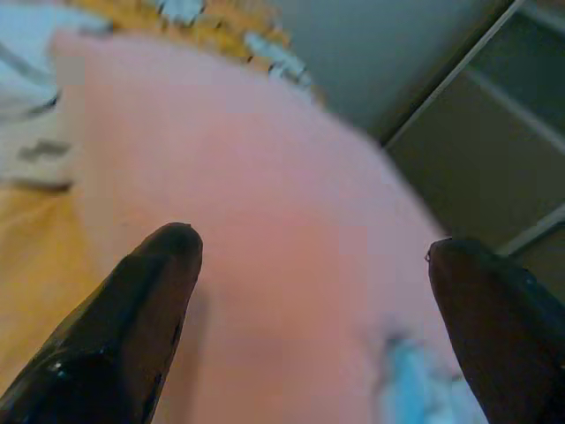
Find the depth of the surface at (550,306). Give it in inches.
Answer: I'd say 2.6 in.
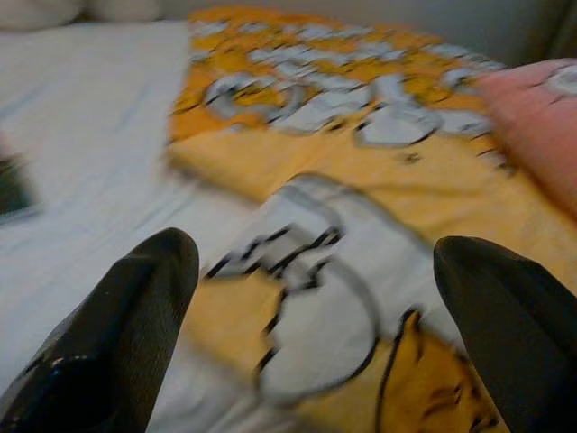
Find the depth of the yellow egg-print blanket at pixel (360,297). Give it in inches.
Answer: I'd say 12.4 in.
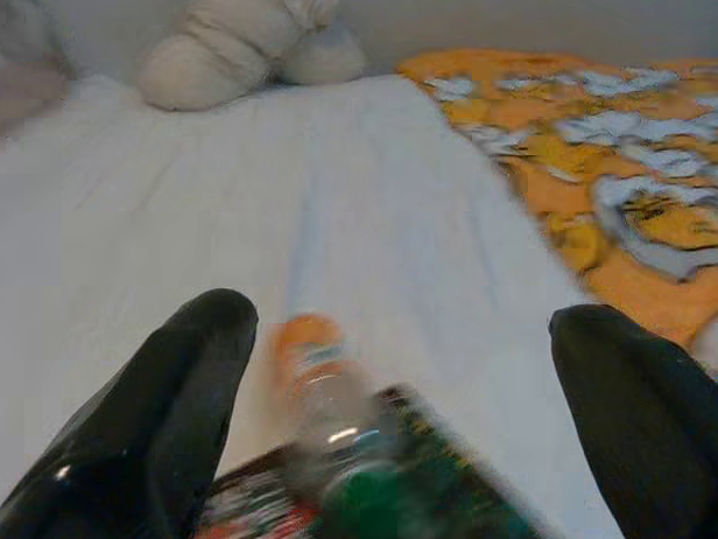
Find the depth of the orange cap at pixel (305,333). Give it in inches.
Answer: I'd say 13.5 in.
